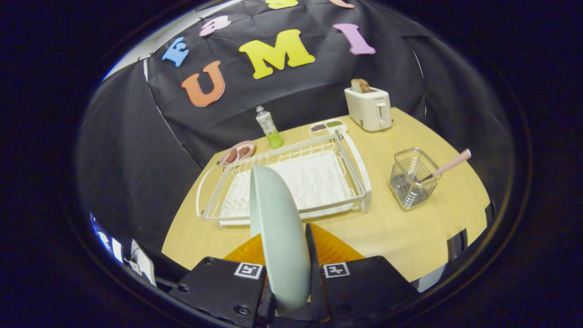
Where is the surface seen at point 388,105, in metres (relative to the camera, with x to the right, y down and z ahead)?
(0.333, -0.254, 0.404)

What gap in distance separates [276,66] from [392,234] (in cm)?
90.1

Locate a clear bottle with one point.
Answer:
(269, 128)

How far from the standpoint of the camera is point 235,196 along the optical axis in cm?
43.8

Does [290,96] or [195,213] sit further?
[290,96]

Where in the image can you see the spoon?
(448, 166)

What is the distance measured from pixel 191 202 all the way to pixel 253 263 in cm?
61.2

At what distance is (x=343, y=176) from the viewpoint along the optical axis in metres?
0.369

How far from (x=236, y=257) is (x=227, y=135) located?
959 millimetres

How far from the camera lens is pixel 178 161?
0.807 meters

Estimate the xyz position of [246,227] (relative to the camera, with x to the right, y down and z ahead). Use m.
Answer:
(-0.129, 0.179, 0.334)

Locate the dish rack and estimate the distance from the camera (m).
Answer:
[292, 182], 0.407 m

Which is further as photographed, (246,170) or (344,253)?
(246,170)

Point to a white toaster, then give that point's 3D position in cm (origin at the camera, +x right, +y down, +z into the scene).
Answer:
(369, 108), at (25.6, -23.5, 42.6)

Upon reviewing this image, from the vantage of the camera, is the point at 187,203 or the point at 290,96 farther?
the point at 290,96

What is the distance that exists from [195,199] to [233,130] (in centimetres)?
55.8

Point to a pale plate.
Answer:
[278,228]

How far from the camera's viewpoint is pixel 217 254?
27.4cm

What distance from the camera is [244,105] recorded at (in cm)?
75.0

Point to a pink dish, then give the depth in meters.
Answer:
(242, 153), 0.658 meters

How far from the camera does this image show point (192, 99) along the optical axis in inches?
26.79

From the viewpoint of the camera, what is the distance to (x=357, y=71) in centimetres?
57.4

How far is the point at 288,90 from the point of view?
69.3 centimetres
